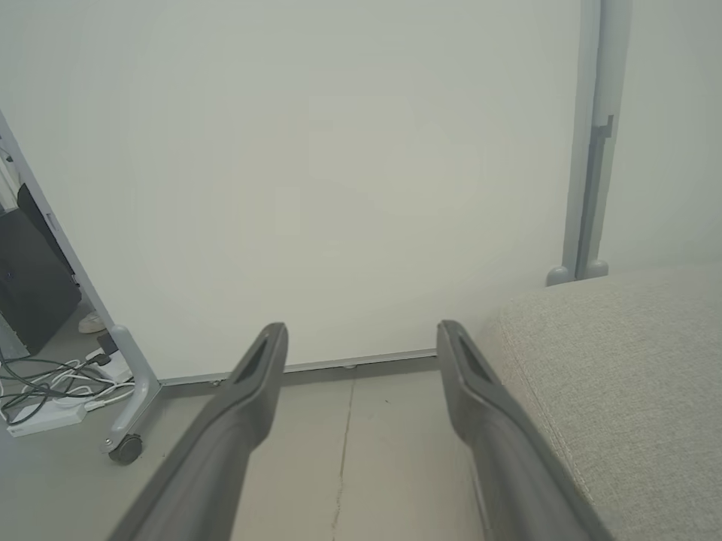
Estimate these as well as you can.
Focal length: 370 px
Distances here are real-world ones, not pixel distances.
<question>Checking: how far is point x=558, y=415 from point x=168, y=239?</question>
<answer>It comes to 71.3 centimeters.</answer>
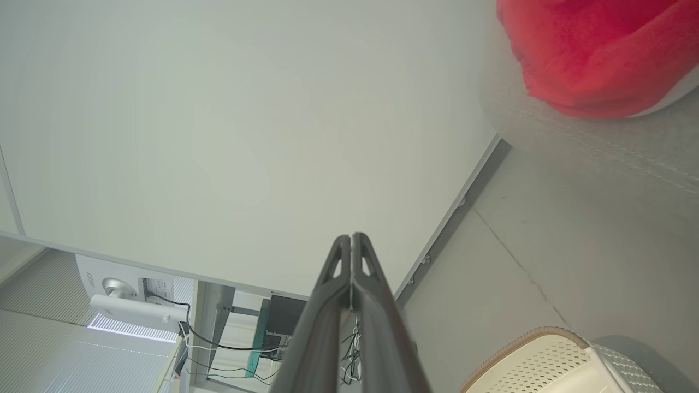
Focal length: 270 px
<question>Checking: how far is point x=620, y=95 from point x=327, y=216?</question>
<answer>It comes to 68.1 centimeters.</answer>
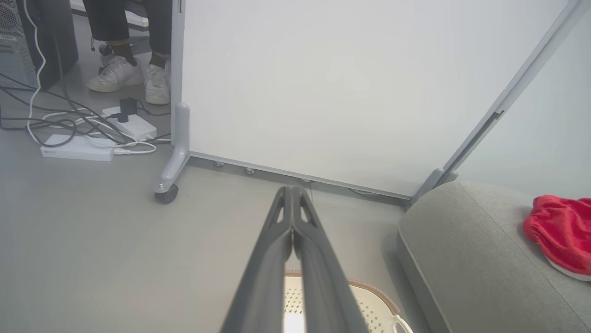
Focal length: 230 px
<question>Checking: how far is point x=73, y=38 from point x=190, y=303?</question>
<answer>It comes to 159.8 centimeters.</answer>
